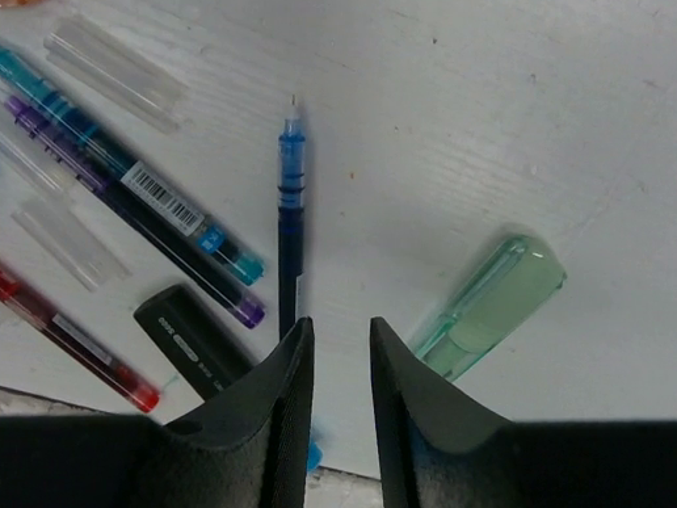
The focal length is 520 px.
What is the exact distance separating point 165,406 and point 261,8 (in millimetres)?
175

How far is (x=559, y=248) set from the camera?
195mm

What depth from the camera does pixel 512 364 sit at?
0.222m

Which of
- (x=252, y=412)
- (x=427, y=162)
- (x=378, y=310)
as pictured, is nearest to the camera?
(x=252, y=412)

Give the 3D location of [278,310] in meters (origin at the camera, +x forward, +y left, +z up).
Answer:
(0.211, 0.024, -0.023)

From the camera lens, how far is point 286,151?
174 millimetres

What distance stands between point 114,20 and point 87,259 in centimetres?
8.8

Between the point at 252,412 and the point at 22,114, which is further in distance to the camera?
the point at 22,114

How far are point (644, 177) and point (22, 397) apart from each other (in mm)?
276

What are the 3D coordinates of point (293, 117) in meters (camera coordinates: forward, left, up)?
(0.173, 0.015, 0.046)

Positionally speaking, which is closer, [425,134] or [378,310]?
[425,134]

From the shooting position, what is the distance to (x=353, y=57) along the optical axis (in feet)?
0.539

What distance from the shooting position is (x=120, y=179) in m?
0.180

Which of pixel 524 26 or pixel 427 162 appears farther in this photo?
pixel 427 162

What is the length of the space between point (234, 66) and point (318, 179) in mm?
46

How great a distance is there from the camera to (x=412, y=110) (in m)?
0.172

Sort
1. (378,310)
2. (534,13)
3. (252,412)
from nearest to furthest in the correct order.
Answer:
(252,412) < (534,13) < (378,310)

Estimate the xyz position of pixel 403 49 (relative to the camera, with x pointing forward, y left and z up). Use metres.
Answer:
(0.163, -0.021, 0.065)

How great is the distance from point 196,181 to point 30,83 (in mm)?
60

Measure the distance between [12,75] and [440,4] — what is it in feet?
0.448

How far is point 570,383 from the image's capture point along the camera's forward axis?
22.6cm

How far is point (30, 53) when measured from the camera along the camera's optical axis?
6.53 inches

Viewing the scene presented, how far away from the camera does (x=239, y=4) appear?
15.8 cm
